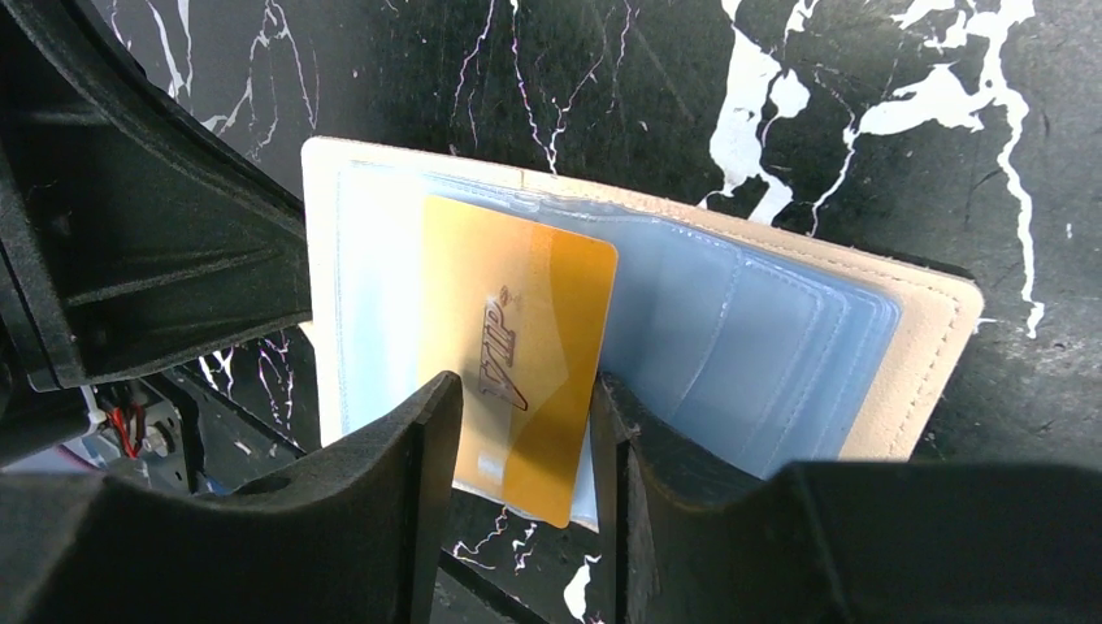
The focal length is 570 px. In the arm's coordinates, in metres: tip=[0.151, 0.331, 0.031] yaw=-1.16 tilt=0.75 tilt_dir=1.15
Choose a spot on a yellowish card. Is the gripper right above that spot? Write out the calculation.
Yellowish card: pixel (520, 325)
Going straight down, the gripper lands at: (522, 384)
Error right in the picture ≈ 0.001 m
Error up in the picture ≈ 0.018 m
Picture right, in the arm's axes = (cos(yaw), sin(yaw)) = (cos(-1.16), sin(-1.16)) = (0.399, -0.917)
Picture up, in the arm's axes = (-sin(yaw), cos(yaw)) = (0.917, 0.399)
Move = error right × picture right + error up × picture up = 0.001 × (0.399, -0.917) + 0.018 × (0.917, 0.399) = (0.017, 0.006) m
Target = tip + move = (0.151, 0.331) + (0.017, 0.006) = (0.168, 0.337) m
Length of the move = √(0.017² + 0.006²) = 0.018 m
Lined up (within 0.02 m)? 0.018 < 0.02, so yes
